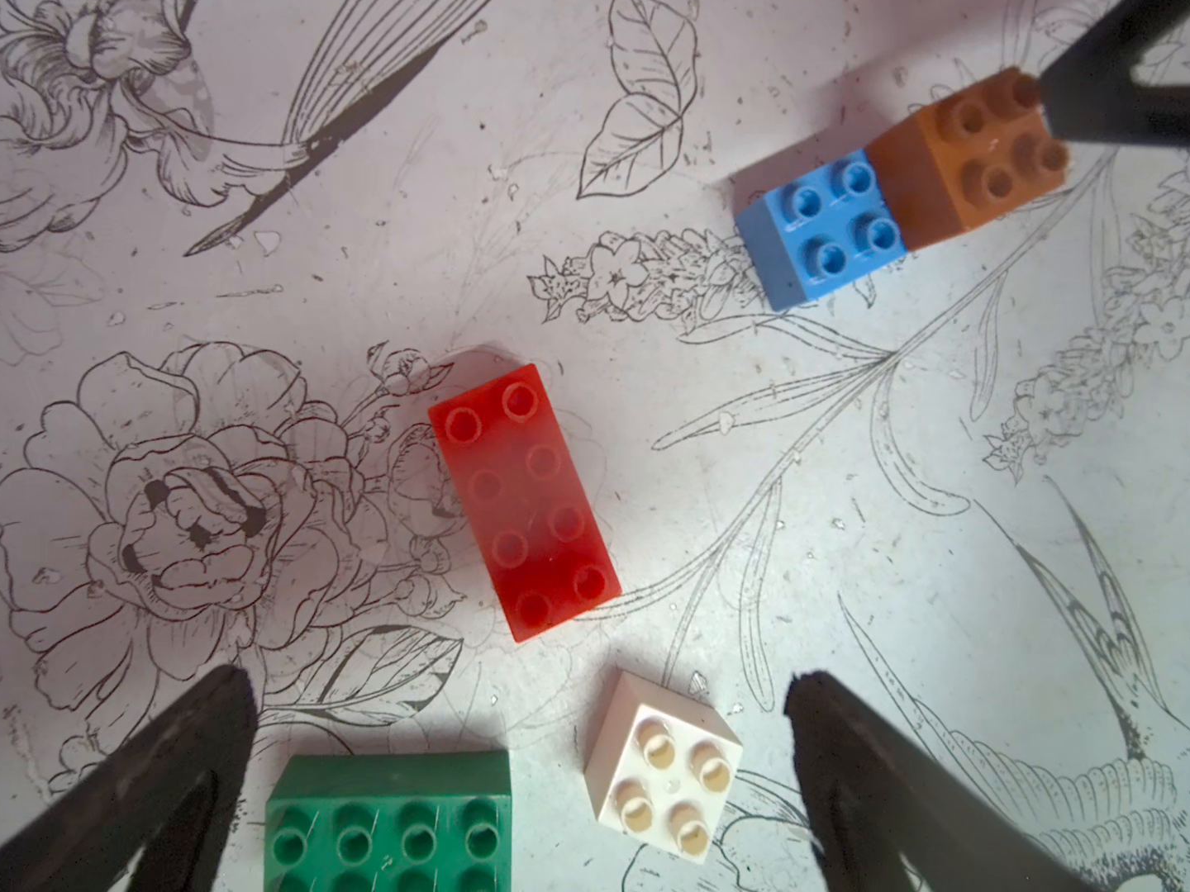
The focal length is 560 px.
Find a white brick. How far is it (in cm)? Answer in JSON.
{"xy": [653, 790], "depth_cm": 15.0}
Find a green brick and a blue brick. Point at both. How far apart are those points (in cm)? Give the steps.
Green brick: pixel (372, 821), depth ~ 14.5 cm
Blue brick: pixel (818, 233), depth ~ 15.8 cm
Offset in the image plane ~ 19.2 cm
Depth offset = 15.8 - 14.5 = 1.3 cm
Total distance = sqrt(offset in the image plane**2 + depth offset**2) = sqrt(19.2**2 + 1.3**2) = 19.2 cm
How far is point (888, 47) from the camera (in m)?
0.181
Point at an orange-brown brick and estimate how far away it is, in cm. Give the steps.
Position in the image: (973, 157)
Edge pixels: (942, 100), (995, 218)
Size in pixels = sqrt((995 - 942)**2 + (218 - 100)**2) = 129 px
Physical size ~ 3.0 cm
Depth = focal length * physical size / size in pixels = 560 * 3.0 / 129 = 13.0 cm
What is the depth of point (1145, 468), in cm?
18.2
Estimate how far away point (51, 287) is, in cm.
16.2
